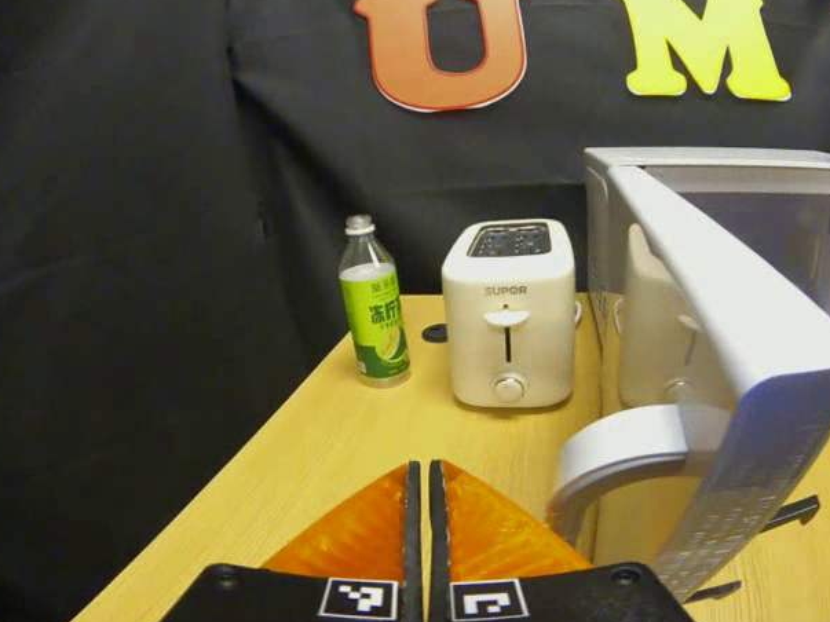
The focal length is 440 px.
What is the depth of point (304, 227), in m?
0.753
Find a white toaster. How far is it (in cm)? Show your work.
Pixel: (507, 264)
Endpoints: (446, 316), (577, 311)
Size in the image = sqrt((577 - 446)**2 + (316 - 311)**2) = 131 px
Real size ~ 11.4 cm
Depth = focal length * real size / size in the image = 440 * 11.4 / 131 = 38.3 cm
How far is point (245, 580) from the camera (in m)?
0.062
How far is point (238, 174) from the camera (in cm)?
67.8
